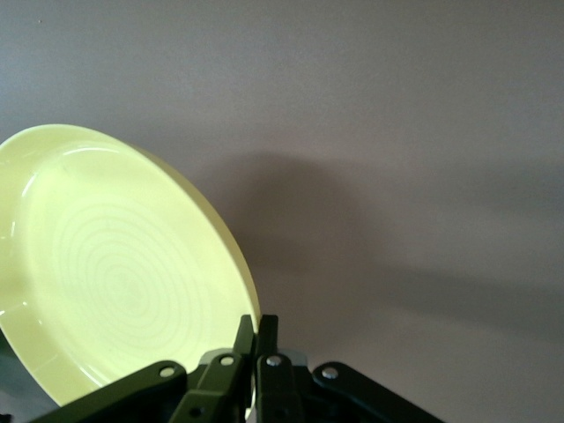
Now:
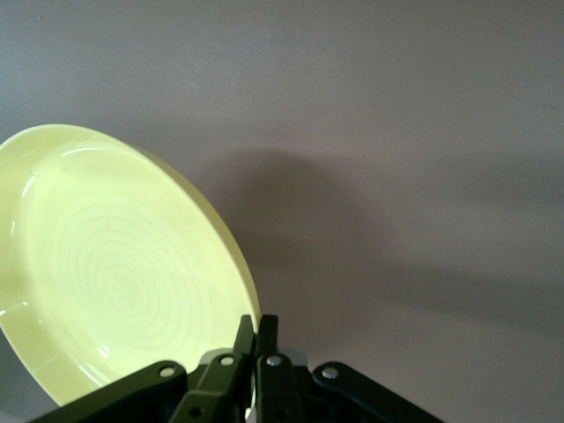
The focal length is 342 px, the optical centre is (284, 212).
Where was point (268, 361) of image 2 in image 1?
on the gripper
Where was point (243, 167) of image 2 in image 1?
[237, 170]
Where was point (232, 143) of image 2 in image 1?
[226, 146]
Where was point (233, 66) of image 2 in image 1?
[228, 71]
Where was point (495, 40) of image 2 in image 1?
[481, 49]
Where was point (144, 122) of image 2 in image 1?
[140, 124]
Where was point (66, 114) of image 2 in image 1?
[64, 115]
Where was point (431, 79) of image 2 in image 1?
[419, 86]
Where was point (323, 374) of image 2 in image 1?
on the gripper
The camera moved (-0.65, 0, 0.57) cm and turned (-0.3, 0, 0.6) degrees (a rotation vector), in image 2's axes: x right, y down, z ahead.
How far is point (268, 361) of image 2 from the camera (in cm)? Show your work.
Same point in image 1: it moves with the camera, so can't triangulate
Depth: about 11.6 cm
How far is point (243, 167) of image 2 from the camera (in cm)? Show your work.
Same point in image 1: (237, 170)
Lens distortion: small
Without the rotation = (237, 170) rotated by (0.3, 0, -0.6) degrees = (237, 169)
Shift in x = 237 - 243 = -6 px, too small to triangulate
Depth: about 28.0 cm
